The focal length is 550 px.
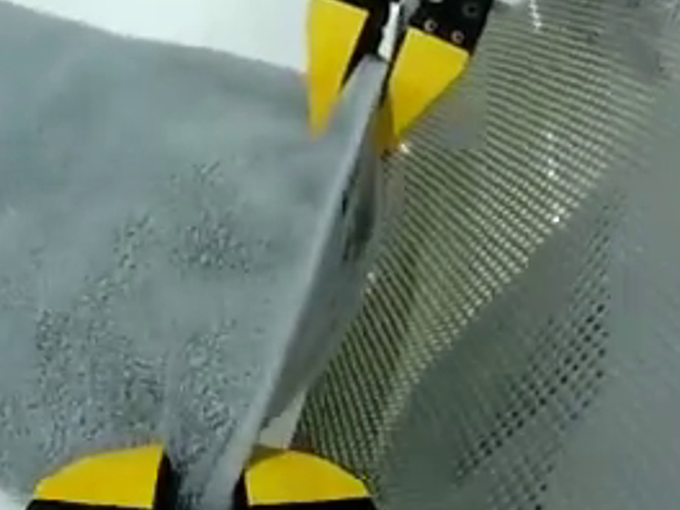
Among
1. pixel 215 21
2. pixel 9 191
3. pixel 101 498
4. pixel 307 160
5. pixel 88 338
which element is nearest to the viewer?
pixel 101 498

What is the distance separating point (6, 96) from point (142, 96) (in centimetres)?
5.8

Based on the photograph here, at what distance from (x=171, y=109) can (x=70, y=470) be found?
5.94 inches

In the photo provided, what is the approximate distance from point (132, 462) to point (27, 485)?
4.6cm

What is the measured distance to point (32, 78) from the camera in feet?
0.633

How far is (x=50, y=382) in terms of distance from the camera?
0.126 meters

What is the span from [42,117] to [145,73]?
1.98 inches

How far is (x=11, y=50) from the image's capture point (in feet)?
0.646

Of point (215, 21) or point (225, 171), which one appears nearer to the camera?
point (225, 171)

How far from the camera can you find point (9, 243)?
14.6cm

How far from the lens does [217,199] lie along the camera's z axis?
6.80 inches

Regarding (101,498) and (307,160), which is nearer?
(101,498)

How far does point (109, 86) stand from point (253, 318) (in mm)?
127

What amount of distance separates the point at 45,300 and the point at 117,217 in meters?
0.036

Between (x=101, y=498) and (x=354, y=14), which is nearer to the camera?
(x=101, y=498)

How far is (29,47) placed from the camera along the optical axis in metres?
0.200

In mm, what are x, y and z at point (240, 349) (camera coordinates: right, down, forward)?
(-25, 24, 136)

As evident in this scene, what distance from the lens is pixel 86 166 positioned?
6.82 inches

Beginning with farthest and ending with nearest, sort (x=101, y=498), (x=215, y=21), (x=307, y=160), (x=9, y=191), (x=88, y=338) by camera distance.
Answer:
(x=215, y=21) → (x=307, y=160) → (x=9, y=191) → (x=88, y=338) → (x=101, y=498)

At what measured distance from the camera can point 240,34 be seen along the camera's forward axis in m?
0.257

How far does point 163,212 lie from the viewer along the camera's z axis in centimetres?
16.5

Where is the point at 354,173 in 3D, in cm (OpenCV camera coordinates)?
(0.4, -2.3, 15.7)

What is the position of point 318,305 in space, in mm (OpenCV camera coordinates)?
(-6, 13, 141)
